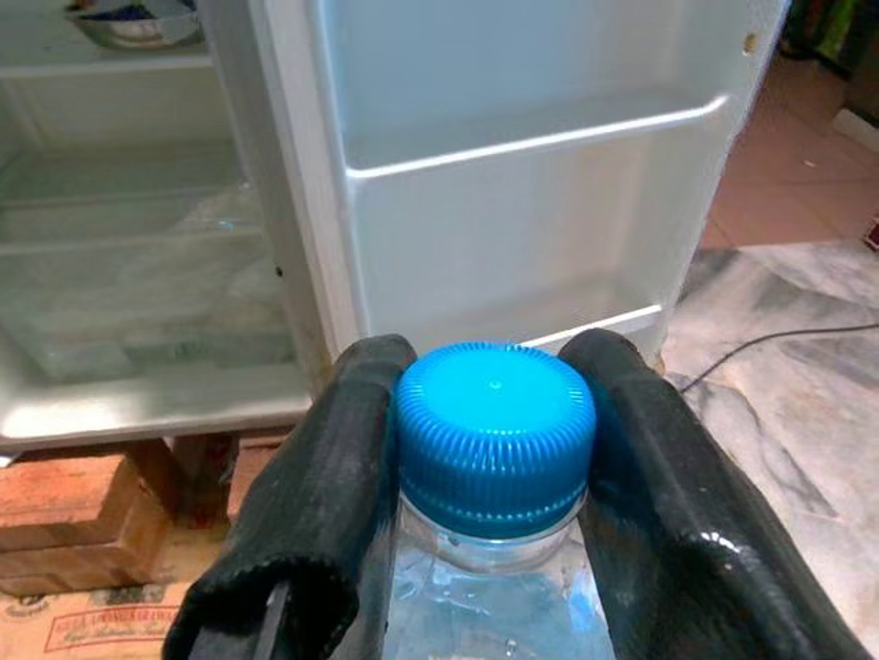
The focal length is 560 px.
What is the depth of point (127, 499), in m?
0.720
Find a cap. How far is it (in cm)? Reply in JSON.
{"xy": [495, 428], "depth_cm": 7.0}
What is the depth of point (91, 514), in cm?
66.2
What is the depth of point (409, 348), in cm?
9.2
